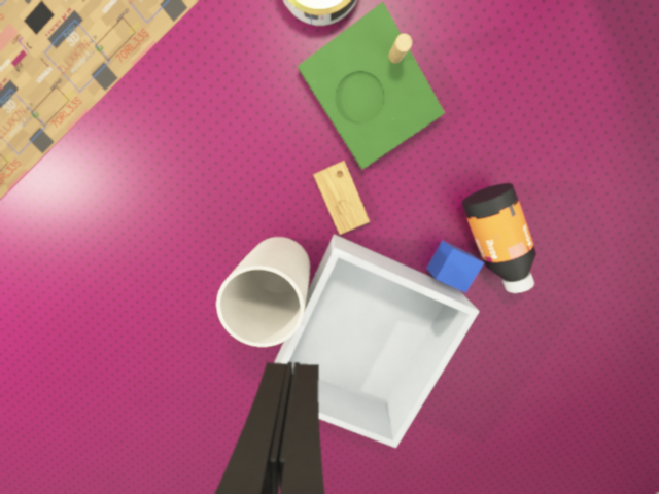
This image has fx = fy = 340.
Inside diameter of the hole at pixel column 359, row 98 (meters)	0.051
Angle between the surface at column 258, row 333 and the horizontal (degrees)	90
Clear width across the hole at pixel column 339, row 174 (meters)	0.008
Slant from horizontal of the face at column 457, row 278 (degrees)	0
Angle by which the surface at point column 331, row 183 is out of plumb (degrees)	90
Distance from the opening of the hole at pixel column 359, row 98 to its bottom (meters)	0.004
